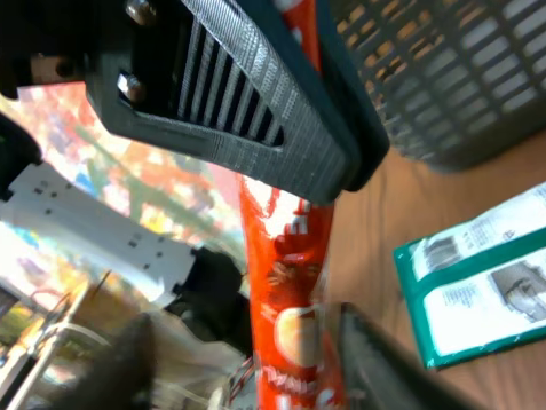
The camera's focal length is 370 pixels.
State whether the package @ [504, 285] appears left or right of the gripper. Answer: right
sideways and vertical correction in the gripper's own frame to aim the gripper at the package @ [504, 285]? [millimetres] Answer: right by 217 / down by 115
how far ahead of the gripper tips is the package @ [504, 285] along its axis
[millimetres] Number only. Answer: 174
